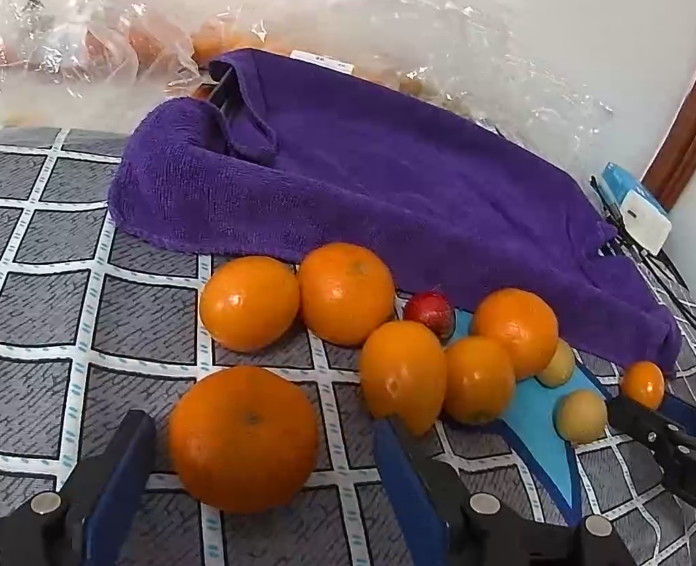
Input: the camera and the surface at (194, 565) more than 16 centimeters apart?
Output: no
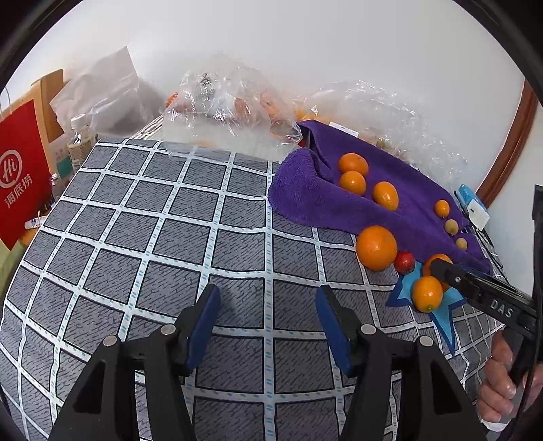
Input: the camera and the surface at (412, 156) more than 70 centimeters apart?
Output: no
